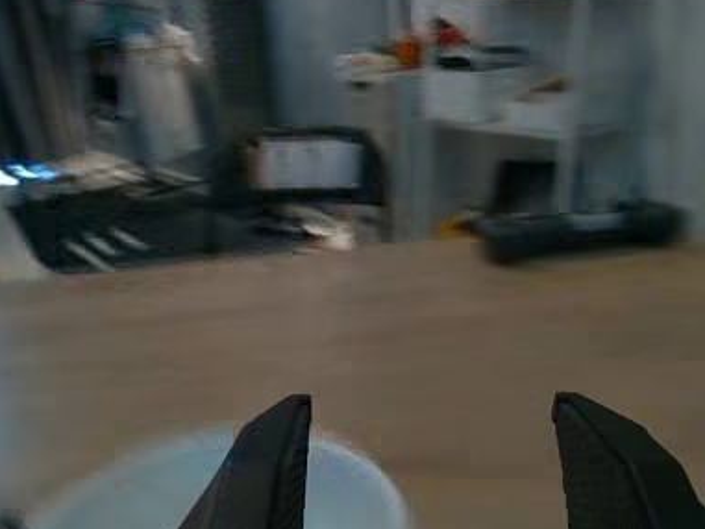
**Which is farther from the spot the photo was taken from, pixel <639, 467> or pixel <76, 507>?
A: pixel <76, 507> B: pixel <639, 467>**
A: pixel <76, 507>

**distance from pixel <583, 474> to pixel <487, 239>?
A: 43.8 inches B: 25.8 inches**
B: 25.8 inches

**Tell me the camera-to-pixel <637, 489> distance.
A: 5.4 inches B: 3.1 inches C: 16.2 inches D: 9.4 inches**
B: 3.1 inches

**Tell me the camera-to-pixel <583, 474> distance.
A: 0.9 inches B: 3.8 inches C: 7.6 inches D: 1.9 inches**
B: 3.8 inches

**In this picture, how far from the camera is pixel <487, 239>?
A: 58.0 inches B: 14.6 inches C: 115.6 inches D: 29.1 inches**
D: 29.1 inches

